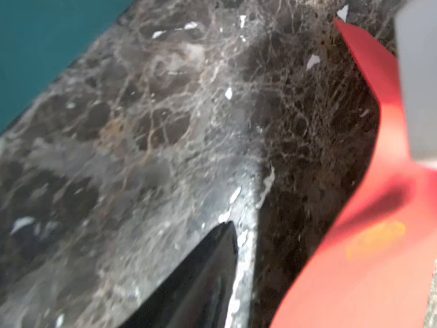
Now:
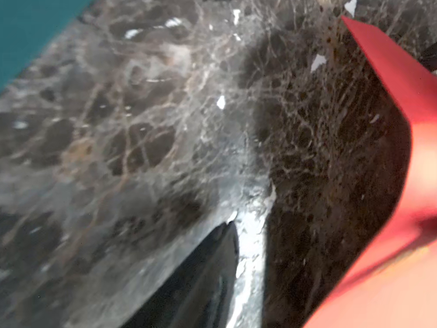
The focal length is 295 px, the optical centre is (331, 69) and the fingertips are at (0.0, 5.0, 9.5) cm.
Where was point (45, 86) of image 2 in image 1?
[89, 75]
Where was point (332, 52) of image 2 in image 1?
[326, 53]
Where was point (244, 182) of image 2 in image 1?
[247, 162]
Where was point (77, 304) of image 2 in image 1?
[108, 255]
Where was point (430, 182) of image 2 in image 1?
[399, 158]
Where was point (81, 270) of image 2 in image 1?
[112, 227]
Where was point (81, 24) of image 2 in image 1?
[118, 26]
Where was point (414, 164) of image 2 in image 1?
[383, 137]
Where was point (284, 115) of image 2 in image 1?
[282, 106]
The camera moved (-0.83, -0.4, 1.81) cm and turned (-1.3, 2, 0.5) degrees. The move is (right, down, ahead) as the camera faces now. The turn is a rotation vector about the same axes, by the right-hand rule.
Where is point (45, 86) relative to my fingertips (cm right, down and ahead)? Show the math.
Same point in image 1: (89, 75)
Lens distortion: small
Without the rotation = (89, 75) rotated by (1.3, -2, -0.5) degrees = (71, 71)
Disparity in x = 71 - 45 = 26 px
Pixels from centre = 71 - 331 = -260 px
Depth = (focal length * move right - pixels from centre * move ahead) / disparity = (295 * (-0.83) - (-260) * 1.81) / 26 = (-244.85 - (-470.6)) / 26 = 225.75 / 26 = 8.7 cm
Right of the camera = (x - centre x) * depth / focal length = (45 - 331) * 8.7 / 295 = -8.4 cm
Down from the camera = (y - centre y) * depth / focal length = (86 - 69) * 8.7 / 295 = 0.5 cm
From the fingertips = (right, down, depth) - fingertips = (-8.4, 0.5, 8.7) - (0.0, 5.0, 9.5) = (-8.4, -4.5, -0.8) cm
Between the fingers? no
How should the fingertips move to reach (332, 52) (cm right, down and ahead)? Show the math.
Same point in image 1: (326, 53)
Lens distortion: small
Without the rotation = (326, 53) rotated by (1.3, -2, -0.5) degrees = (316, 46)
Disparity in x = 316 - 332 = -16 px
Pixels from centre = 316 - 331 = -15 px
Depth = (focal length * move right - pixels from centre * move ahead) / disparity = (295 * (-0.83) - (-15) * 1.81) / (-16) = (-244.85 - (-27.15)) / (-16) = -217.7 / (-16) = 13.6 cm
Right of the camera = (x - centre x) * depth / focal length = (332 - 331) * 13.6 / 295 = 0.0 cm
Down from the camera = (y - centre y) * depth / focal length = (52 - 69) * 13.6 / 295 = -0.8 cm
From the fingertips = (right, down, depth) - fingertips = (0.0, -0.8, 13.6) - (0.0, 5.0, 9.5) = (0.0, -5.8, 4.1) cm
Between the fingers? no
